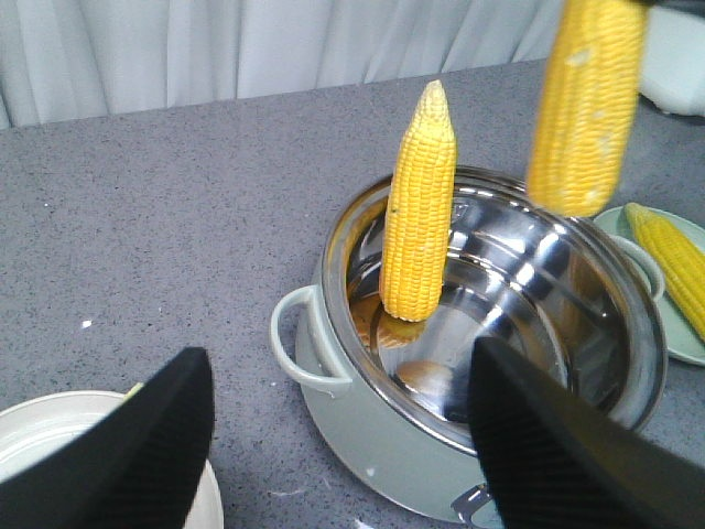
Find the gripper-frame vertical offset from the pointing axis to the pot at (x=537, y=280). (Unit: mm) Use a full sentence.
The gripper's vertical error to the pot at (x=537, y=280), expressed in its own frame, is 126 mm down.

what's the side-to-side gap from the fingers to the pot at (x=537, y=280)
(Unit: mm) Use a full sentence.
The left/right gap between the gripper fingers and the pot at (x=537, y=280) measures 169 mm to the right.

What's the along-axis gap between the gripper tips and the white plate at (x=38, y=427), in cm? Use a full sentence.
Along the gripper's pointing direction, the white plate at (x=38, y=427) lies ahead of the fingertips by 19.9 cm.

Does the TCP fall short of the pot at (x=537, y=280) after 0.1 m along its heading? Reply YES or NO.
YES

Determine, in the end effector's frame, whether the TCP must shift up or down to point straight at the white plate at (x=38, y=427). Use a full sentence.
To aim directly at the white plate at (x=38, y=427), the end effector must shift, in its own frame, down.

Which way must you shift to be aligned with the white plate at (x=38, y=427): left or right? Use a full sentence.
Horizontally, the white plate at (x=38, y=427) is offset from the gripper to the left.

